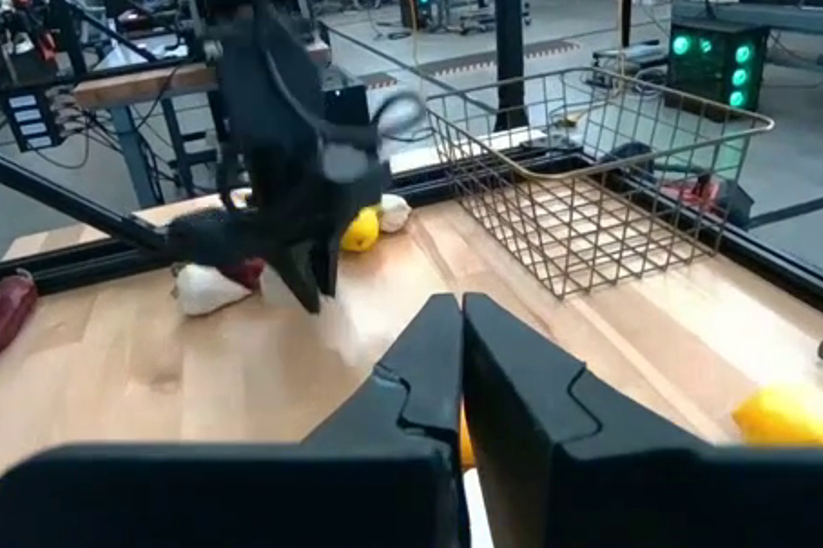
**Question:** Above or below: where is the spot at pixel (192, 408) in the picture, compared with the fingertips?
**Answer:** below

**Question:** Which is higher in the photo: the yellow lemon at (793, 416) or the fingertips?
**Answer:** the fingertips

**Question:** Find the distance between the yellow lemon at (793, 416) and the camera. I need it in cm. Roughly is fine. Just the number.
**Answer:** 31

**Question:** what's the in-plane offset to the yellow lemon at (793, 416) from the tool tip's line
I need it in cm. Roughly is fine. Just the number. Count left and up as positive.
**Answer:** [-20, -15]

